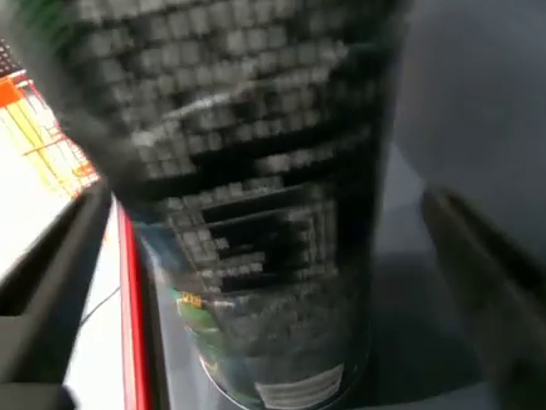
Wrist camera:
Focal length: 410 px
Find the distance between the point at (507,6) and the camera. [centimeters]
31.6 centimeters
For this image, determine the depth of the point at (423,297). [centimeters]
18.9 centimeters
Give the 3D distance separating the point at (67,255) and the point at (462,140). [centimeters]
22.4 centimeters
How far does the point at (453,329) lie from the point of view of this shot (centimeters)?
17.8 centimeters
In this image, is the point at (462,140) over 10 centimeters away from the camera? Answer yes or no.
yes
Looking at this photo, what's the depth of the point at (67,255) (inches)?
3.5 inches
